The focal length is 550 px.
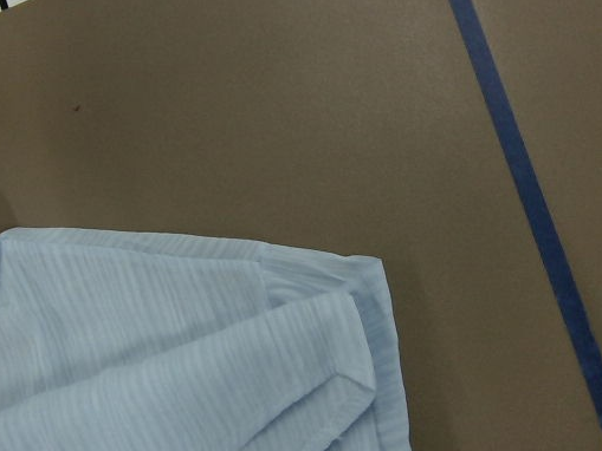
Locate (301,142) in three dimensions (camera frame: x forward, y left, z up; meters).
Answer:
(0.282, 0.000, 0.043)

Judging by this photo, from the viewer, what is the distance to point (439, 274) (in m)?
0.261

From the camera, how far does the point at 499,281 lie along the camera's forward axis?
0.257m

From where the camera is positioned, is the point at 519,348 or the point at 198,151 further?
the point at 198,151

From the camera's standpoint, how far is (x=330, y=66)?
0.285m

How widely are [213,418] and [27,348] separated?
11.1cm

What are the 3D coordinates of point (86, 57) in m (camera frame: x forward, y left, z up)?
(0.311, 0.124, 0.098)

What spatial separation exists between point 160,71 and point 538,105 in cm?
19.7

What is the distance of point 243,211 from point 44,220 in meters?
0.116

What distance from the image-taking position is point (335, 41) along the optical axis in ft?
0.940

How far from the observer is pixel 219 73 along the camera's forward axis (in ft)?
0.969

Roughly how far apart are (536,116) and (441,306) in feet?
0.331

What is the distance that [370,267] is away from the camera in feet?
0.849

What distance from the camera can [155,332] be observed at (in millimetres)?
280

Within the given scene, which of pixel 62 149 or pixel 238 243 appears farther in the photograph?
pixel 62 149

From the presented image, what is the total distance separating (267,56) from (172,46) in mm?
56

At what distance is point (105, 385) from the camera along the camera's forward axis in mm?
280

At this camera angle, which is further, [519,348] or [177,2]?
[177,2]

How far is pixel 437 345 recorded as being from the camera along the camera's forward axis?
10.12 inches

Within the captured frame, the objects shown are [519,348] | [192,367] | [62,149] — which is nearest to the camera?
[519,348]

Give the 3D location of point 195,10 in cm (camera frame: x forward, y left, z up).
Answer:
(30.3, 5.9, 12.1)

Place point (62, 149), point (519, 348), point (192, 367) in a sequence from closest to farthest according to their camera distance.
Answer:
point (519, 348)
point (192, 367)
point (62, 149)

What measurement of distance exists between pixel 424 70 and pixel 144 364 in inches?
8.10
